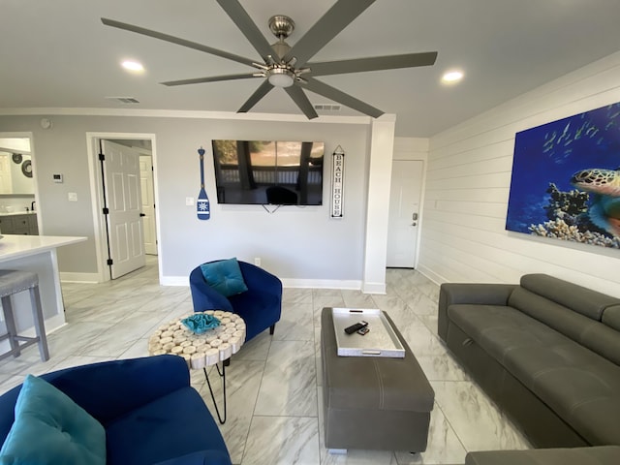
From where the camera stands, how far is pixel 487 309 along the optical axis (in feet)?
7.13

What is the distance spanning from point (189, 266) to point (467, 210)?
13.3ft

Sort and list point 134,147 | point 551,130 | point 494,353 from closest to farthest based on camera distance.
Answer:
point 494,353 → point 551,130 → point 134,147

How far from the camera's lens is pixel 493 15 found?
1.58 meters

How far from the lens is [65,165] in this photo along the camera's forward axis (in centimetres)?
367

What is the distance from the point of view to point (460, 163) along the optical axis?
12.0ft

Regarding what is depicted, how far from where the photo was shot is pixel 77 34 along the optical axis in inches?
73.9

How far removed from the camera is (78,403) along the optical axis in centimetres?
109

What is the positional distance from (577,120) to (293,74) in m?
2.36

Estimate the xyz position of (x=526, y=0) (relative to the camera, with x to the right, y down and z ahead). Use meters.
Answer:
(1.23, -1.32, 1.46)

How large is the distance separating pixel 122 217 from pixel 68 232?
0.69 meters

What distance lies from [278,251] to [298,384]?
2.16 metres

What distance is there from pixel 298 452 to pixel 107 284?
386 centimetres

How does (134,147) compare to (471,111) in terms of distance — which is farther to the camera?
(134,147)

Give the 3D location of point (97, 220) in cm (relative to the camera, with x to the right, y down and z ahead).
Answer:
(-313, -18, 379)

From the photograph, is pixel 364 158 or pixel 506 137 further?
pixel 364 158

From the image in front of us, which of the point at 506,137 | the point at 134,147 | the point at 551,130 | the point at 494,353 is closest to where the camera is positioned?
the point at 494,353

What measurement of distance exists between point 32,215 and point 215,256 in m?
4.16

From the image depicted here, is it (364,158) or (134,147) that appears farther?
(134,147)

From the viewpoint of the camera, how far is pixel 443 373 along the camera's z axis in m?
2.09

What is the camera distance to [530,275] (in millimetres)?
2295

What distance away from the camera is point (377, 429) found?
134cm

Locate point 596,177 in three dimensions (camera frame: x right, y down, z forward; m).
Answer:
(2.20, -0.42, 1.98)
